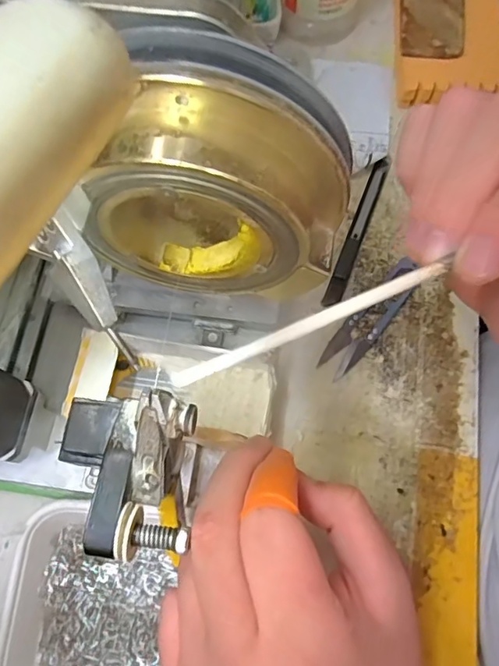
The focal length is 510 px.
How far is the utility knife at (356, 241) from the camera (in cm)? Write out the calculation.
Edge pixels: (385, 157), (329, 306)
Physical size parallel to the image plane ≈ 11.2 cm
Size in pixels = √((385 − 329)² + (306 − 157)²) = 159 px
Distance = focal length × physical size ÷ size in pixels = 510 × 11.2 ÷ 159 = 35.9 cm
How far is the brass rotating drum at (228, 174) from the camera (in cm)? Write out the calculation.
Edge pixels: (216, 33), (216, 293)
Physical size parallel to the image plane ≈ 9.7 cm
Size in pixels = 293 − 33 = 260 px
Distance = focal length × physical size ÷ size in pixels = 510 × 9.7 ÷ 260 = 19.0 cm
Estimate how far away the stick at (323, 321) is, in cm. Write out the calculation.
Edge pixels: (171, 383), (449, 263)
Physical size parallel to the image plane ≈ 10.3 cm
Size in pixels = √((449 − 171)² + (383 − 263)²) = 303 px
Distance = focal length × physical size ÷ size in pixels = 510 × 10.3 ÷ 303 = 17.3 cm
